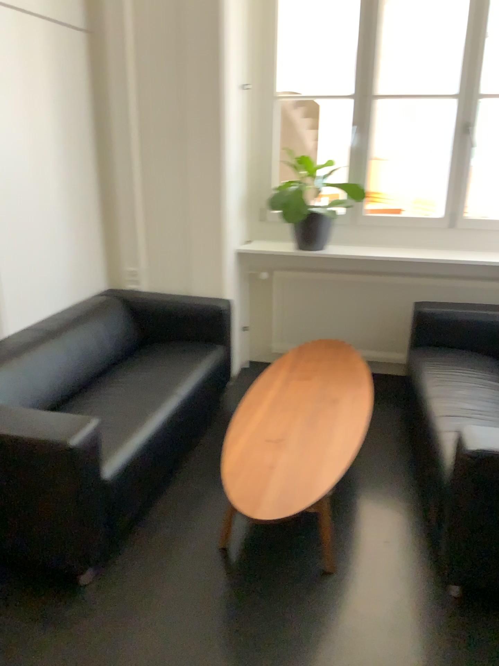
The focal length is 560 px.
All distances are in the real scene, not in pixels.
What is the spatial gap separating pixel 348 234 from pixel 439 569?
217cm

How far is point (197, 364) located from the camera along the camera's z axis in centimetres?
296

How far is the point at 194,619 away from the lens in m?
1.91

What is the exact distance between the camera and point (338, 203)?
3.51 metres

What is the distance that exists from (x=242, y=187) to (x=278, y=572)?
232 cm

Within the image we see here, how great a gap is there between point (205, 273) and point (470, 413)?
72.0 inches

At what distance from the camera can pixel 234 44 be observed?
3096 millimetres

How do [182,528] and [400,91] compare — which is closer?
[182,528]

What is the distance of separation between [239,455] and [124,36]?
8.24 ft

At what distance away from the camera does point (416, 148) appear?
3.49 metres

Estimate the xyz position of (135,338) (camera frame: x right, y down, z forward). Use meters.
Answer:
(-0.68, 0.07, 3.32)

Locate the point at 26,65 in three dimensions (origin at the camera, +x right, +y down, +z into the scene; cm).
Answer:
(-104, -122, 260)

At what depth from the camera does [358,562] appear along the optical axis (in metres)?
2.17

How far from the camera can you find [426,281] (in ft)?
11.7

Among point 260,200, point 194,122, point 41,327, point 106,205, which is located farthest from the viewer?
point 260,200

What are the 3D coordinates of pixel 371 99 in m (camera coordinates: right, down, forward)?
(0.77, -1.42, 3.47)

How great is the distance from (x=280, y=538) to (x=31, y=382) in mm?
1265

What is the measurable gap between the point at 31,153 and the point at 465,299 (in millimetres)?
2641

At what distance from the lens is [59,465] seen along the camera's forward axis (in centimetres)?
186

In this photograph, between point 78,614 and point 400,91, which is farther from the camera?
point 400,91

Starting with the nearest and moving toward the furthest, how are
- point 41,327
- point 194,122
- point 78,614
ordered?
point 78,614
point 41,327
point 194,122

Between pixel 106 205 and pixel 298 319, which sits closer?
pixel 106 205

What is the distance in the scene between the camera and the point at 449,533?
2.09 meters
